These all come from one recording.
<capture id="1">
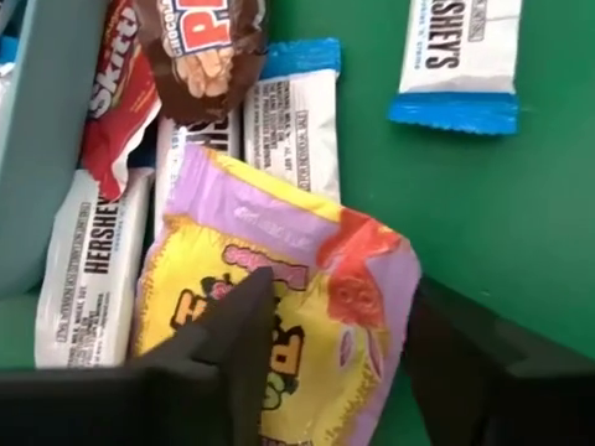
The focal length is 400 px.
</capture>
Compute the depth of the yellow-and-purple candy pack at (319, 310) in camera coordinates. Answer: 3.8 inches
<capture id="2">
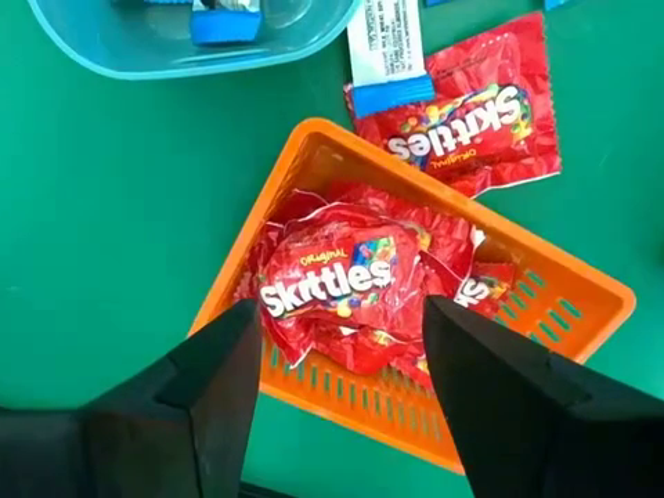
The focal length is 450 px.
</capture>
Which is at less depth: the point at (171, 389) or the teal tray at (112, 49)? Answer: the point at (171, 389)
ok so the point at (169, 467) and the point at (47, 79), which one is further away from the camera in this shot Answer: the point at (47, 79)
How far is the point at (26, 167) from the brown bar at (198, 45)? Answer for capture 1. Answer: 2.5 inches
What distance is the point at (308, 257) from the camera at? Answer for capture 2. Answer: 7.2 inches
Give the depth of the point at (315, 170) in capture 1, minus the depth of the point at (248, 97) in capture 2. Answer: -3.2 inches
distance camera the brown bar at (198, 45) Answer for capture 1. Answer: 4.2 inches
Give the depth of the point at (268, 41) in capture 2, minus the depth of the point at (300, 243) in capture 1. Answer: 2.9 inches
